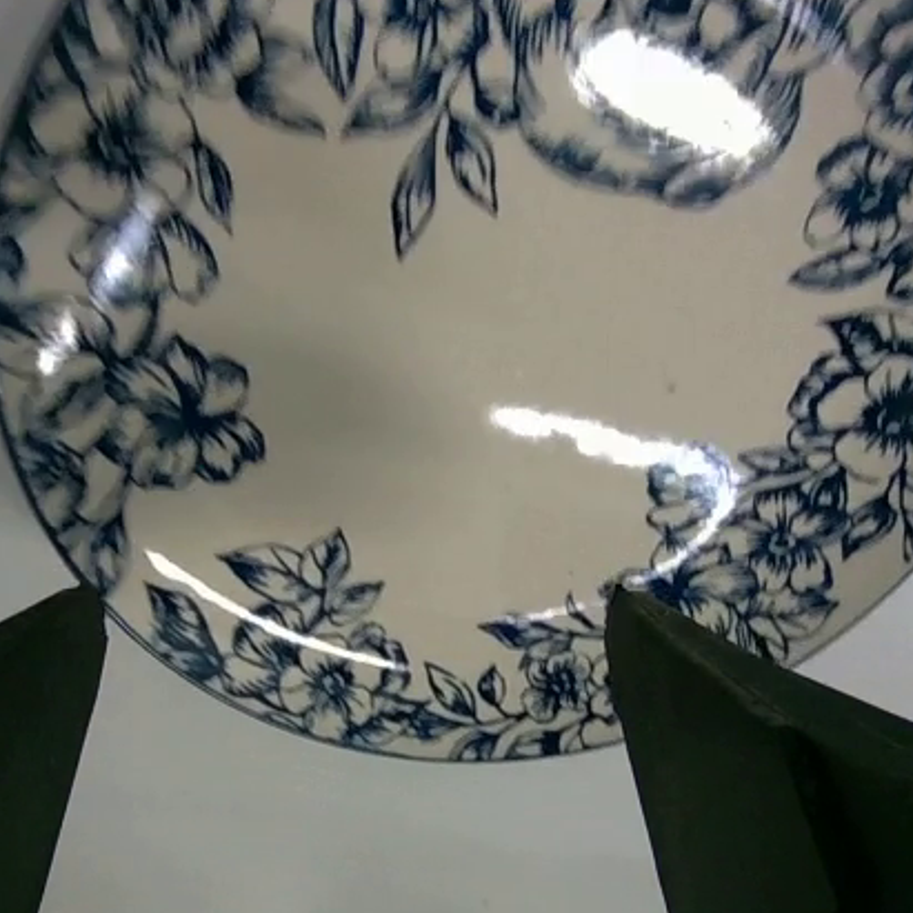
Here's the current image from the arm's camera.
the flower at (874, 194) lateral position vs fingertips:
Right: 11 centimetres
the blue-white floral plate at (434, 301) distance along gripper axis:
7 centimetres
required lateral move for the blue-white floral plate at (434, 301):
Right
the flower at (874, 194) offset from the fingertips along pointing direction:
8 centimetres
